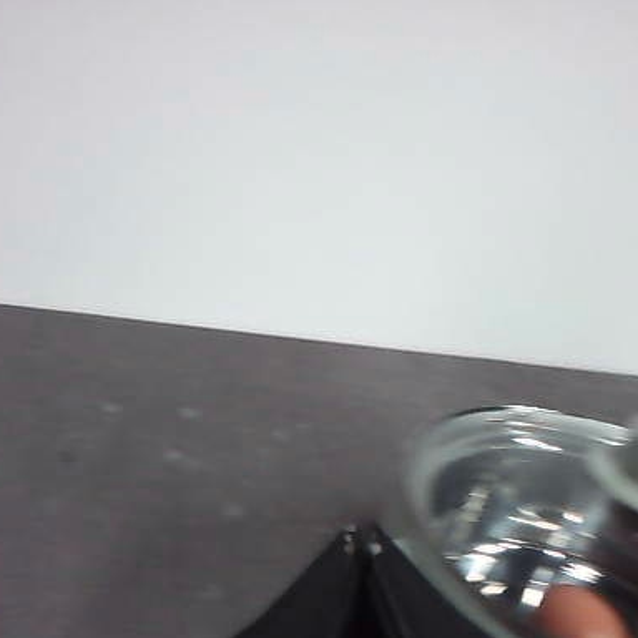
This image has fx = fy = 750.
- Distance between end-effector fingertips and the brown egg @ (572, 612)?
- 29.9 centimeters
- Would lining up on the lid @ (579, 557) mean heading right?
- yes
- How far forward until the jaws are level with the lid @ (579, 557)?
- 29.5 centimeters
